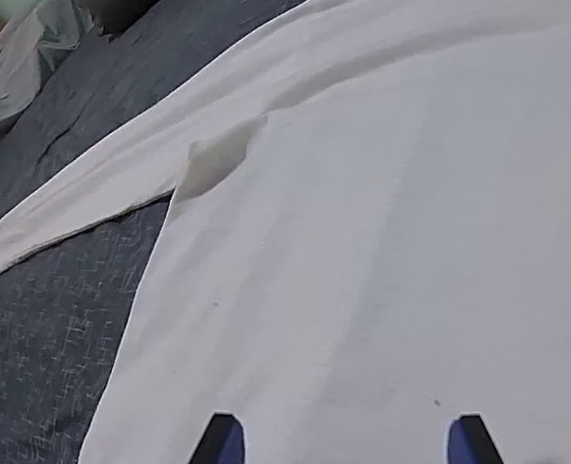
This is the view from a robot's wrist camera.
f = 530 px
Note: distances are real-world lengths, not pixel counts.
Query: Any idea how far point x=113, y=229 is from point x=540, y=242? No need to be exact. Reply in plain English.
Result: The segment joining point x=113, y=229 and point x=540, y=242 has a length of 12 inches.
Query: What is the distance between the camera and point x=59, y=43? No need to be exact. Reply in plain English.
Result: The distance from the camera to point x=59, y=43 is 41 inches.
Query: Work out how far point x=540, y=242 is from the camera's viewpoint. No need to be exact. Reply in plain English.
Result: Point x=540, y=242 appears at a camera distance of 6 inches.
